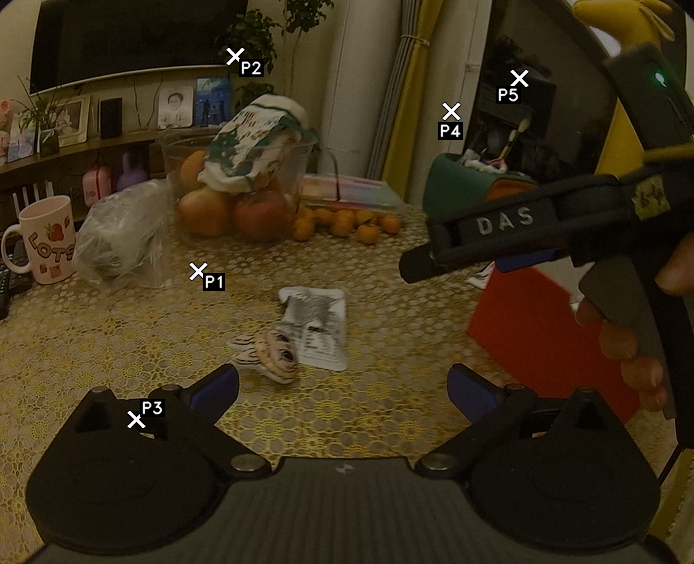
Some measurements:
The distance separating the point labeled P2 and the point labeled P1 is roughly 139.5 cm.
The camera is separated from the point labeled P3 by 7.7 cm.
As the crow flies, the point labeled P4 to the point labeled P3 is 172.7 cm.
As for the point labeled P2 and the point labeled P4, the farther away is the point labeled P4.
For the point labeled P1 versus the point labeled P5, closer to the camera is the point labeled P1.
